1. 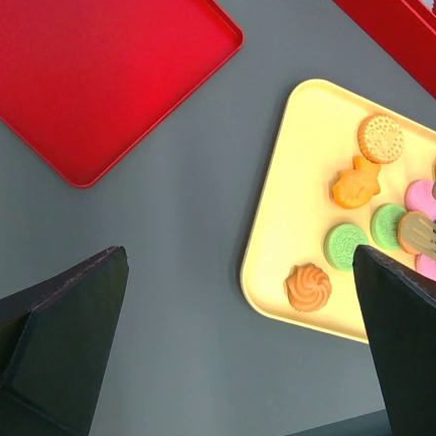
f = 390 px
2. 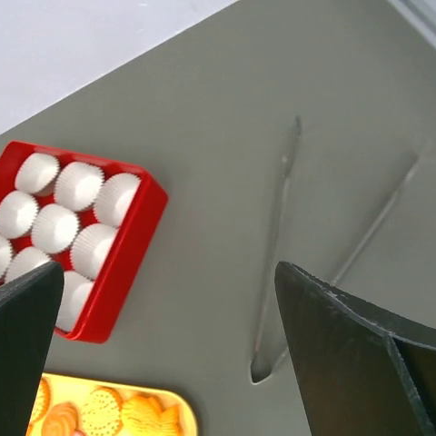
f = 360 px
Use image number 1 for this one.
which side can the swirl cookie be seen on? right
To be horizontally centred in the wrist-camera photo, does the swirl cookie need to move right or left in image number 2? right
